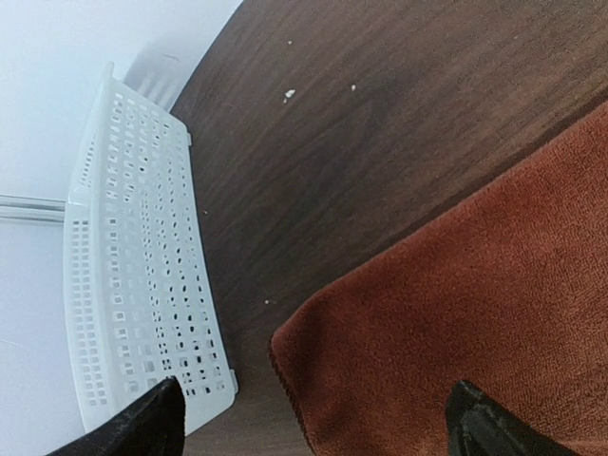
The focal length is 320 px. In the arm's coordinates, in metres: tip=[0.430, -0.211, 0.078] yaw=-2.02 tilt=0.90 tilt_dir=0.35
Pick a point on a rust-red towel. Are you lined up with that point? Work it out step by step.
Rust-red towel: pixel (490, 298)
Going straight down, the gripper lands at: (399, 367)
Gap right in the picture ≈ 0.042 m
Gap up in the picture ≈ 0.031 m
Picture right, in the arm's axes = (cos(yaw), sin(yaw)) = (cos(-2.02), sin(-2.02)) = (-0.434, -0.901)
Picture up, in the arm's axes = (-sin(yaw), cos(yaw)) = (0.901, -0.434)
Move = gap right × picture right + gap up × picture up = 0.042 × (-0.434, -0.901) + 0.031 × (0.901, -0.434) = (0.010, -0.051) m
New position = tip + move = (0.430, -0.211) + (0.010, -0.051) = (0.440, -0.262) m
Distance to move = √(0.010² + (-0.051)²) = 0.052 m
Lined up (within 0.02 m)? 0.052 ≥ 0.02, so no
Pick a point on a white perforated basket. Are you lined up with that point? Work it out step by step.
White perforated basket: pixel (142, 322)
Going straight down, the gripper lands at: (399, 367)
Gap right in the picture ≈ -0.128 m
Gap up in the picture ≈ 0.013 m
Picture right, in the arm's axes = (cos(yaw), sin(yaw)) = (cos(-2.02), sin(-2.02)) = (-0.434, -0.901)
Picture up, in the arm's axes = (-sin(yaw), cos(yaw)) = (0.901, -0.434)
Move = gap right × picture right + gap up × picture up = -0.128 × (-0.434, -0.901) + 0.013 × (0.901, -0.434) = (0.067, 0.110) m
New position = tip + move = (0.430, -0.211) + (0.067, 0.110) = (0.497, -0.101) m
Distance to move = √(0.067² + 0.110²) = 0.129 m
Lined up (within 0.02 m)? 0.129 ≥ 0.02, so no
